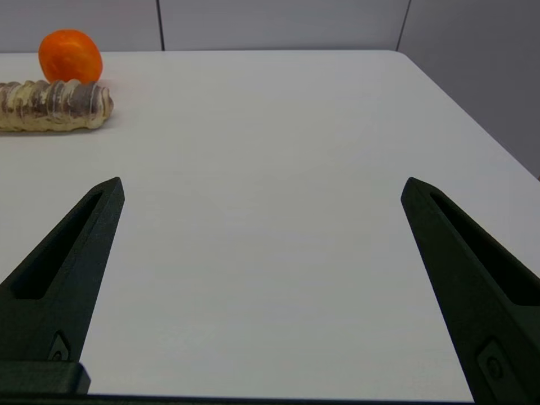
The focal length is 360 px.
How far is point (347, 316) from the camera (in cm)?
25.1
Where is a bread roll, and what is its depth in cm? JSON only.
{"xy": [41, 106], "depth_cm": 40.7}
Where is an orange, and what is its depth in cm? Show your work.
Location: (70, 54)
Endpoints: (38, 56), (100, 56)
Size in the image = 100 - 38 = 62 px
Real size ~ 7.6 cm
Distance = focal length * real size / size in the image = 360 * 7.6 / 62 = 44.1 cm
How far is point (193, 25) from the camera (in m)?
0.611
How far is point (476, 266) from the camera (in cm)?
9.0
